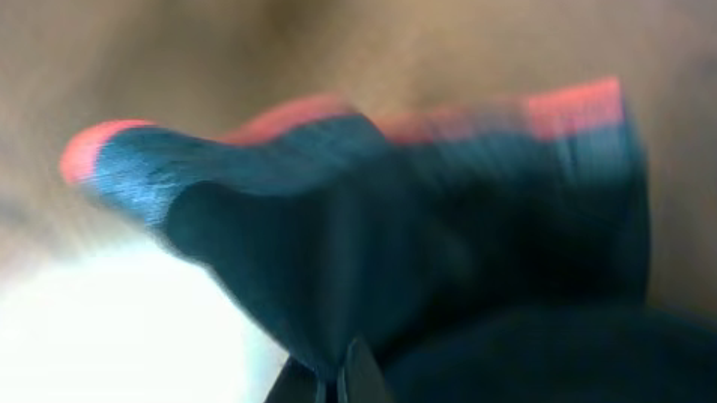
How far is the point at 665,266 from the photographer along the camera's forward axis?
0.324 metres

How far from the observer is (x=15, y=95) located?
0.334 m

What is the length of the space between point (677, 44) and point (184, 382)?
0.403 meters

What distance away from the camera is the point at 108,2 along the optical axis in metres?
0.344

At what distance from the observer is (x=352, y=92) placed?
337 mm

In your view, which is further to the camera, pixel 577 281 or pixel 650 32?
pixel 650 32

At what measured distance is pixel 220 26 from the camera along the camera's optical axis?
1.124ft

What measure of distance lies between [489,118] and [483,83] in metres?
0.025

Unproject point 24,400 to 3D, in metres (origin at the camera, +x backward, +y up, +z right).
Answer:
(-0.308, -0.130, -0.218)

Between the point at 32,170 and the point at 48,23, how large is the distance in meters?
0.111

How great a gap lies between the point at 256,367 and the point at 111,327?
0.327 ft

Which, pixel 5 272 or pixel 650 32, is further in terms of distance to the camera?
pixel 650 32

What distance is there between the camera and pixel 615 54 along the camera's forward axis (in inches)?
13.48

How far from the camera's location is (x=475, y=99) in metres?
0.337

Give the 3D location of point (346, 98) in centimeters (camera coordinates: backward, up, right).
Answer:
(-33.6, 7.1, -0.9)

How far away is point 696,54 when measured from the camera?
0.343m

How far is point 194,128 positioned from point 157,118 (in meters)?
0.029

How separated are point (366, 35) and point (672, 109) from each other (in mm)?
214

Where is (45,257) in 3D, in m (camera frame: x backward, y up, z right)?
(-0.320, -0.038, -0.213)

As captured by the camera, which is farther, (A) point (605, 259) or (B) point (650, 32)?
(B) point (650, 32)

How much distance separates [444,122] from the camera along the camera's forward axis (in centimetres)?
33.4
